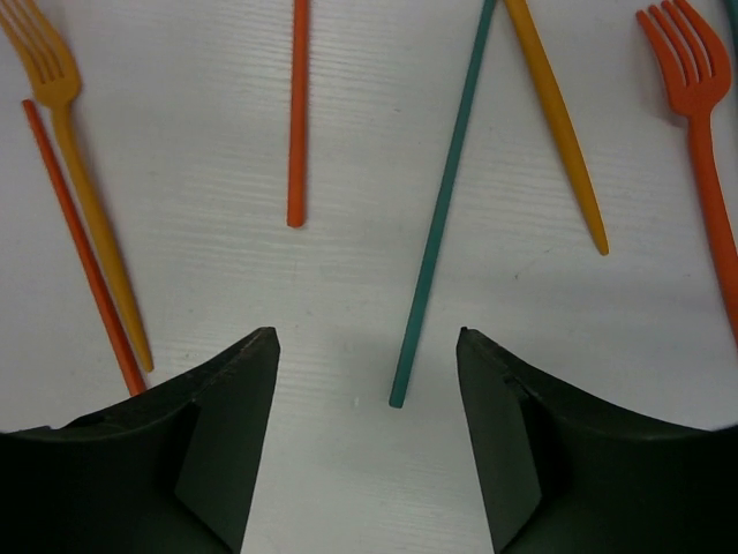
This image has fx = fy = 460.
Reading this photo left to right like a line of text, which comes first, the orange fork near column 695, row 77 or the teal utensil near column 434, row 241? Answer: the teal utensil
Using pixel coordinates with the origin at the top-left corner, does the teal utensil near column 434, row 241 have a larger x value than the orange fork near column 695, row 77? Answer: no
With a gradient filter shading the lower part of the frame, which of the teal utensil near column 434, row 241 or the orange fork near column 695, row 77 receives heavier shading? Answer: the teal utensil
